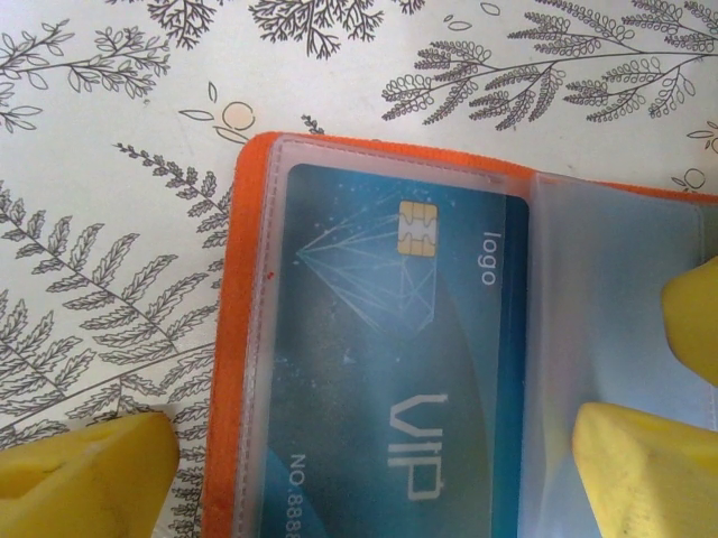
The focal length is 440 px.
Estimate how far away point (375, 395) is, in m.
0.084
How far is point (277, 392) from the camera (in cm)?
8.2
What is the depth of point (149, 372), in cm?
9.6
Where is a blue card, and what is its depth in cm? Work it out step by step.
Pixel: (397, 397)
Opposite edges: (275, 350), (523, 366)
Apparent span = √((523 − 275)² + (366 − 350)²) = 249 px
True span ≈ 5.1 cm
Depth = focal length × true span ÷ apparent span = 440 × 5.1 ÷ 249 = 9.0 cm
